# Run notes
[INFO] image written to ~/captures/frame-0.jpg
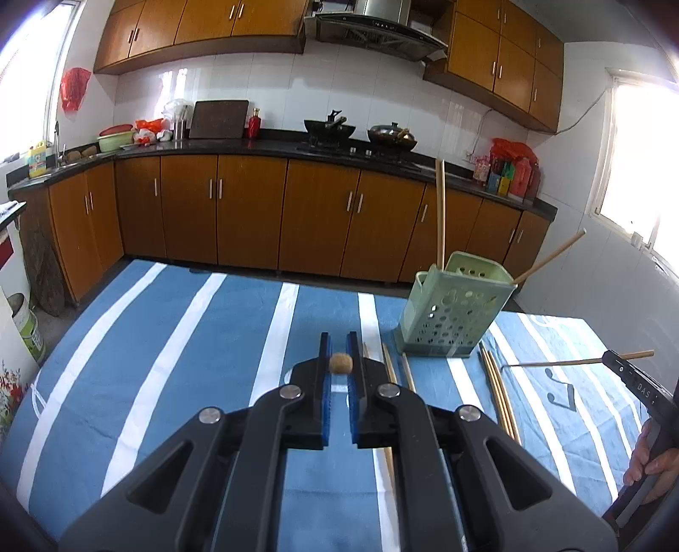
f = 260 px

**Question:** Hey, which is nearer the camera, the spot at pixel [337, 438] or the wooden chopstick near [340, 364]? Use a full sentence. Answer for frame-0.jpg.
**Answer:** Between the spot at pixel [337, 438] and the wooden chopstick near [340, 364], the one more in the foreground is the wooden chopstick near [340, 364].

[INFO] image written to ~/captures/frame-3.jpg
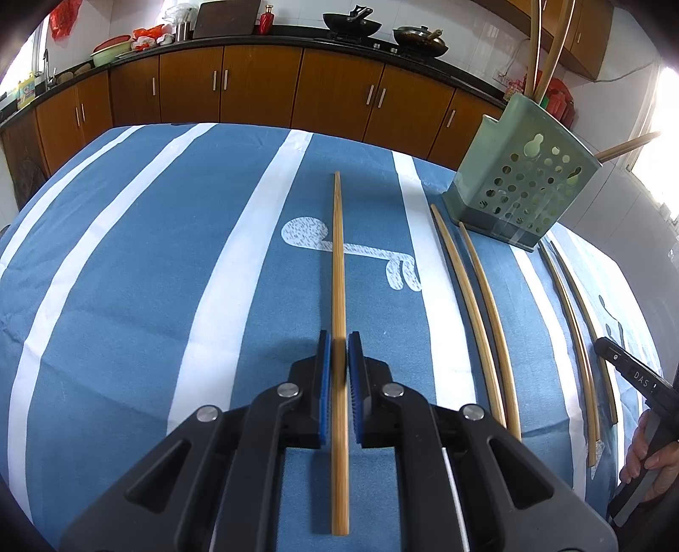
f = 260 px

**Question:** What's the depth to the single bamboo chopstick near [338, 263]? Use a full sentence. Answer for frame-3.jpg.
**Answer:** The range from the camera to the single bamboo chopstick near [338, 263] is 16.4 centimeters.

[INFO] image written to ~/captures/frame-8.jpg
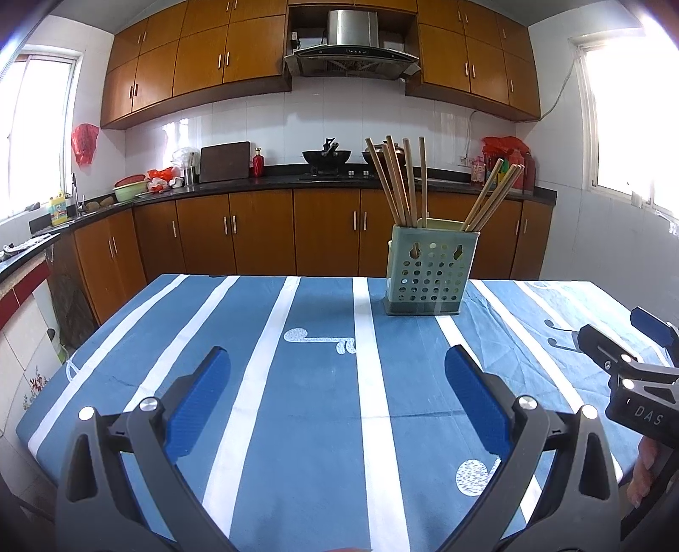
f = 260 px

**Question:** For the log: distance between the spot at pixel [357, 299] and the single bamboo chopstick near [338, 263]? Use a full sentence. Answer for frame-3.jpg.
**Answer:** The straight-line distance between the spot at pixel [357, 299] and the single bamboo chopstick near [338, 263] is 2.6 centimeters.

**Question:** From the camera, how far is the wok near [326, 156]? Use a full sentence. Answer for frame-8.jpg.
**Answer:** Measured from the camera, the wok near [326, 156] is 146.9 centimeters away.

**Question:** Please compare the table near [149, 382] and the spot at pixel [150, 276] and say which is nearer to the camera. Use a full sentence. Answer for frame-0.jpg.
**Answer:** The table near [149, 382] and the spot at pixel [150, 276] differ in depth, and the closer of them is the table near [149, 382].

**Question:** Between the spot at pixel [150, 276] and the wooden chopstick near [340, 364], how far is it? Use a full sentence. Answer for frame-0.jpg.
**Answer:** The wooden chopstick near [340, 364] and the spot at pixel [150, 276] sit about 43.9 centimeters from each other.

